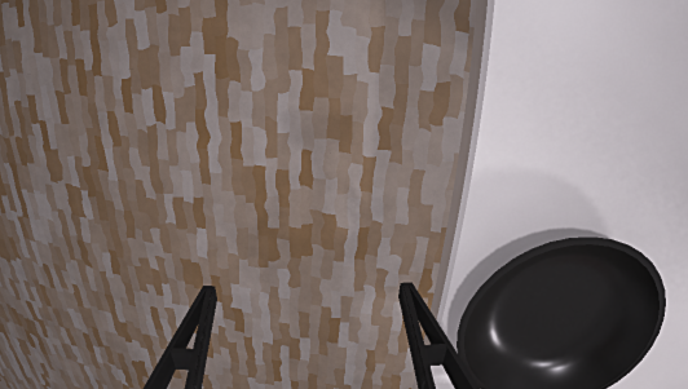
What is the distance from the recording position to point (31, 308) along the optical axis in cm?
133.8

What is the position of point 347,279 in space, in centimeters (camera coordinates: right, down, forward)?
(0.8, 19.7, 108.8)

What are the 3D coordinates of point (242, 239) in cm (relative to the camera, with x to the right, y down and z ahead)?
(-23.5, 10.5, 108.1)

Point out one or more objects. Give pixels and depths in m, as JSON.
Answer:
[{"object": "bowl", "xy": [561, 322], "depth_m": 0.184}]

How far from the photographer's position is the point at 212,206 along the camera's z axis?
3.454ft

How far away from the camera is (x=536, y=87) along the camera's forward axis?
0.493 feet

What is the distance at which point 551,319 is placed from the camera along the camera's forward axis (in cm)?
18.4

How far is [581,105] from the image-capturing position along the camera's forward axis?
15.0 cm

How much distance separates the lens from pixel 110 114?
0.98m

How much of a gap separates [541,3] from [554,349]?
0.14 metres

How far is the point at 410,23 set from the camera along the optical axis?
82.7 cm

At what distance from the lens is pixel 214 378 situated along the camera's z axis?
131.9 cm
